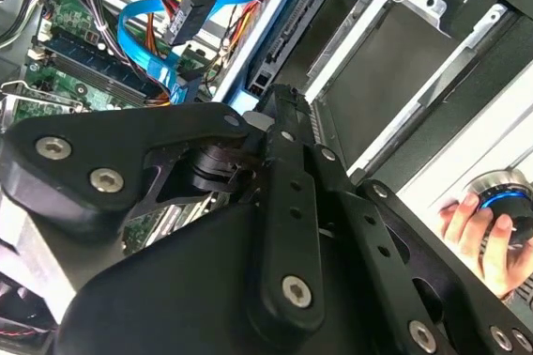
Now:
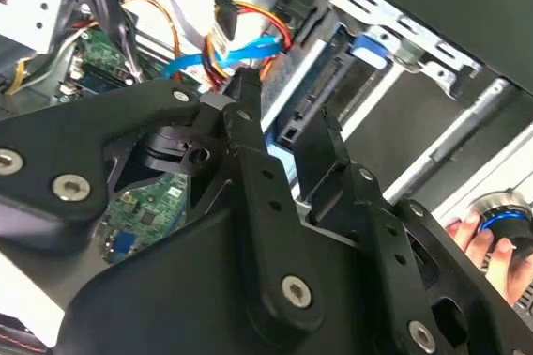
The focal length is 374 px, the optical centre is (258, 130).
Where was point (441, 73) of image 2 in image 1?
[430, 2]
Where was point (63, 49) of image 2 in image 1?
[30, 10]
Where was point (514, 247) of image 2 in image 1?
[515, 228]
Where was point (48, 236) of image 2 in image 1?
on the gripper
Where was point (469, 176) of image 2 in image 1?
[463, 123]
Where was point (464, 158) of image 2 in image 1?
[458, 101]
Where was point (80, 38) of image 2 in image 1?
out of view
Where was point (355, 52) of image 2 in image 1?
out of view
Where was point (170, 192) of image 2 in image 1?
hidden
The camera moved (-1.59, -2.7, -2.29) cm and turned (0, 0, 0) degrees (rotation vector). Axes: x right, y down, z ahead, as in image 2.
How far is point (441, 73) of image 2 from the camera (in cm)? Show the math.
Same point in image 1: (430, 2)
Lens distortion: small
With the camera's turn undone = (430, 2) rotated by (0, 0, 0) degrees = (430, 2)
Shift in y = 2 - 73 = -71 px
Pixels from centre = 2 - 130 = -128 px
Depth = (focal length * move down - pixels from centre * move ahead) / shift = (374 * (-2.7) - (-128) * (-2.29)) / (-71) = (-1009.8 - 293.12) / (-71) = -1302.92 / (-71) = 18.4 cm
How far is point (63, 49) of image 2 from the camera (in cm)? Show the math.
Same point in image 1: (30, 10)
Lens distortion: small
With the camera's turn undone = (30, 10) rotated by (0, 0, 0) degrees = (30, 10)
Shift in y = 10 - 49 = -39 px
Pixels from centre = 10 - 130 = -120 px
Depth = (focal length * move down - pixels from centre * move ahead) / shift = (374 * (-2.7) - (-120) * (-2.29)) / (-39) = (-1009.8 - 274.8) / (-39) = -1284.6 / (-39) = 32.9 cm
